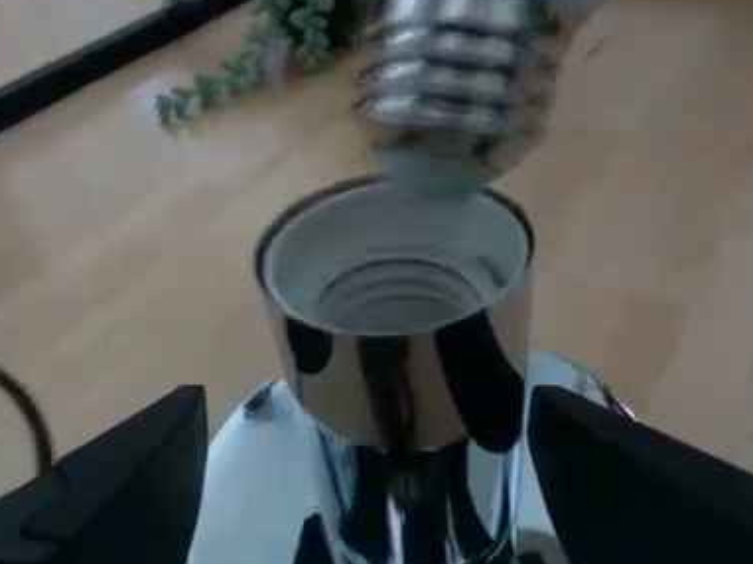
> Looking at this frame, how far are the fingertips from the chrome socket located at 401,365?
Something like 2.8 cm.
